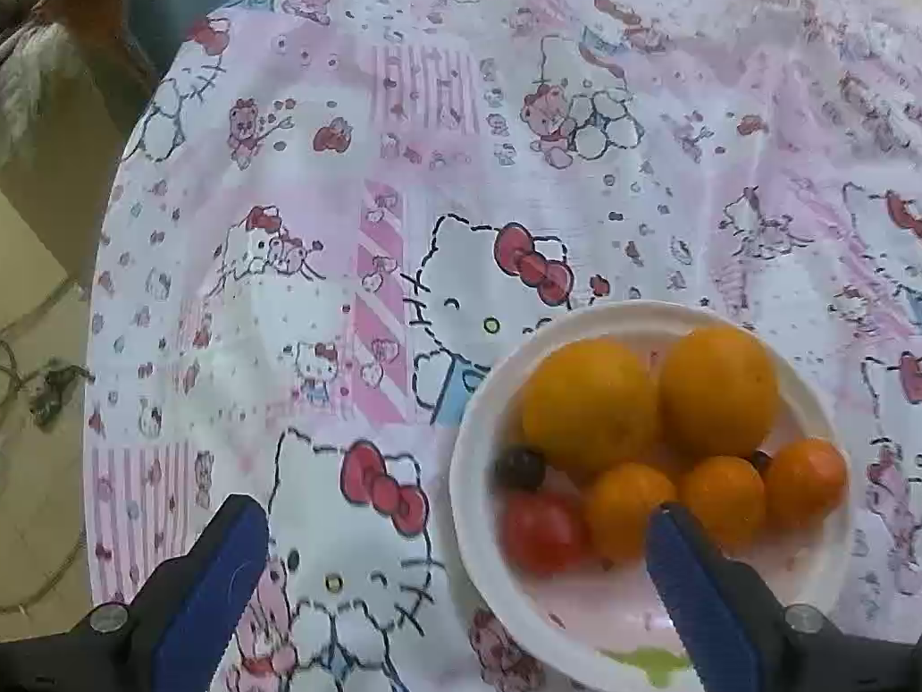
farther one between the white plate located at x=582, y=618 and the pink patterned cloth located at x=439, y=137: The pink patterned cloth.
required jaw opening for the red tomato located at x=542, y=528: 3.6 centimeters.
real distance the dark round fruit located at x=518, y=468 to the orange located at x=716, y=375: 9.8 centimeters.
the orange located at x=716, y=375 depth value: 22.6 centimeters.
